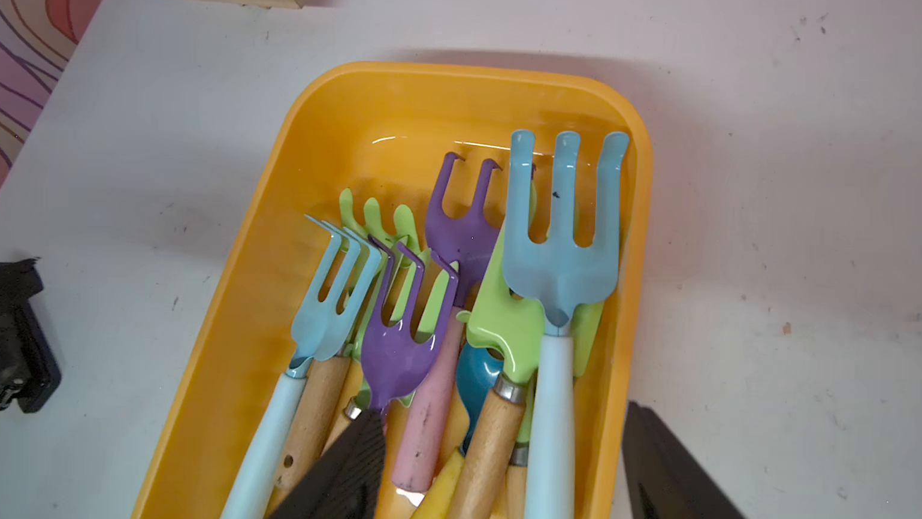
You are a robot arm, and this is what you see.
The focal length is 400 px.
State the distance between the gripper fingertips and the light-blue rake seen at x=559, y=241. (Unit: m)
~0.14 m
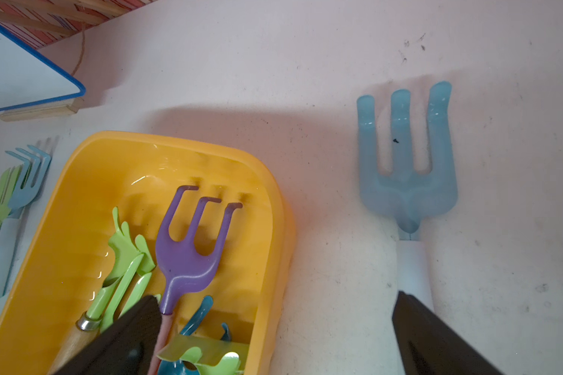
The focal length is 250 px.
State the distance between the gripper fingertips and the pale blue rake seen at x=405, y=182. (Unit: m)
~0.14 m
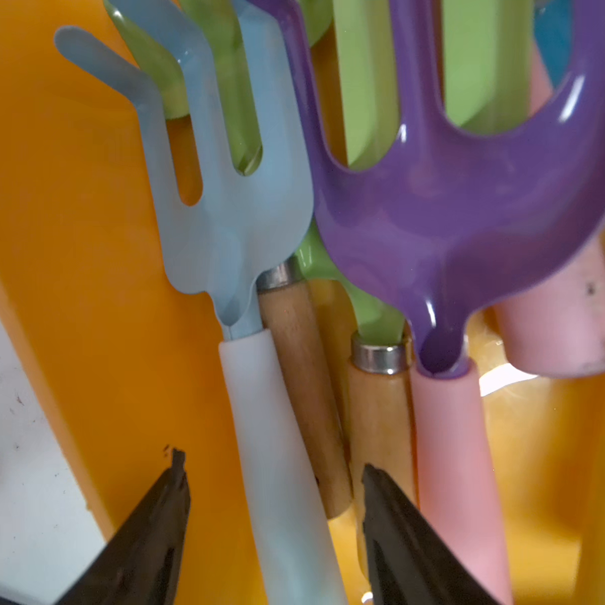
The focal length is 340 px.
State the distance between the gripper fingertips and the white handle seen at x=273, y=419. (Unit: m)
~0.02 m
